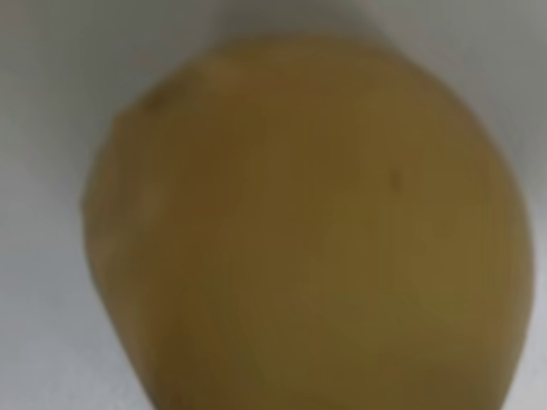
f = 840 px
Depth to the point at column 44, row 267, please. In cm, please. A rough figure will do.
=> 11 centimetres
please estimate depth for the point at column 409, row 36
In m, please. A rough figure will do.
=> 0.10 metres
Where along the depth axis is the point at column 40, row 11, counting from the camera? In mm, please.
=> 99 millimetres
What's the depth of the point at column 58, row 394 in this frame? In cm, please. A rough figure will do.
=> 12 centimetres
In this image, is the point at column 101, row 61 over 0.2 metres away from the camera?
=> no
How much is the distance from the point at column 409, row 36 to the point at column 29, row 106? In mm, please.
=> 47 millimetres
